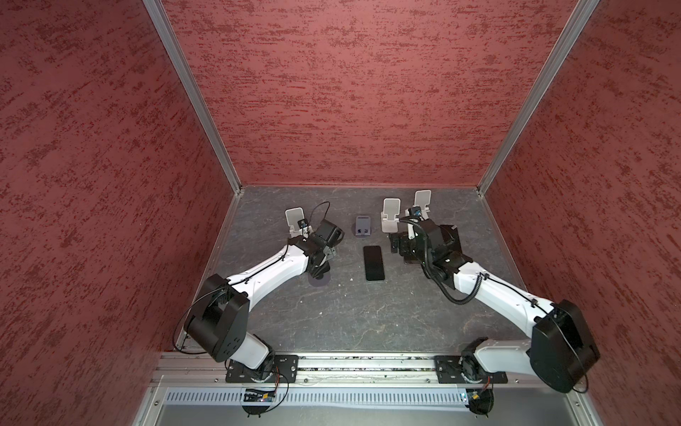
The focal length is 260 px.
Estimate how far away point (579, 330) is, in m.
0.431
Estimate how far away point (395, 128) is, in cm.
101.4
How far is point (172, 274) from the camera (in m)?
0.822
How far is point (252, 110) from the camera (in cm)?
96.8
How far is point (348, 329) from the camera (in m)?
0.830
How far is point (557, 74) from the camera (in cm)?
83.4
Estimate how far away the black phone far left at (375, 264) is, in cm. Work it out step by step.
Physical size ≈ 12.6 cm
Endpoints: (375, 248), (375, 280)
Size in the image = 280 − 248 = 32 px
Depth = focal length × physical size ÷ size in the image = 260 × 12.6 ÷ 32 = 102.4 cm
